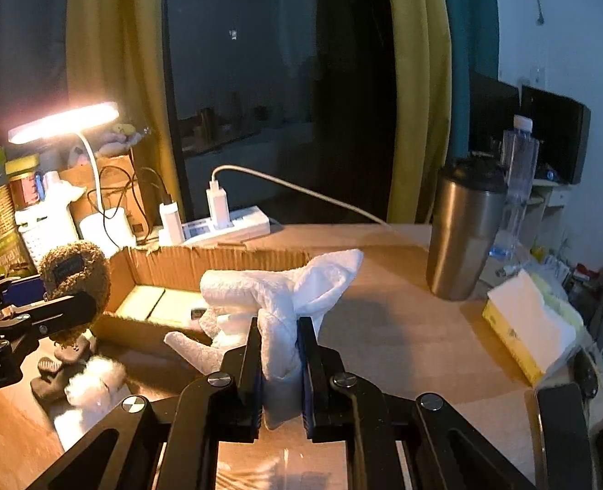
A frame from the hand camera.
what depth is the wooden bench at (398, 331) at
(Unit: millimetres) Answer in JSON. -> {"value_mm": 292}
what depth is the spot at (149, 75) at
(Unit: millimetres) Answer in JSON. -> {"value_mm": 419}
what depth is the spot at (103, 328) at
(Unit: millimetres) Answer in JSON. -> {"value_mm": 242}
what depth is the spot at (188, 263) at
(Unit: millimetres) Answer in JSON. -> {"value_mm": 335}
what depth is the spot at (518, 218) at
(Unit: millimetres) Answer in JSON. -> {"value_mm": 357}
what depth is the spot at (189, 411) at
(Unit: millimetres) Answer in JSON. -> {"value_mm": 57}
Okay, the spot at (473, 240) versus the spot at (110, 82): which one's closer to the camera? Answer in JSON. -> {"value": "spot at (473, 240)"}
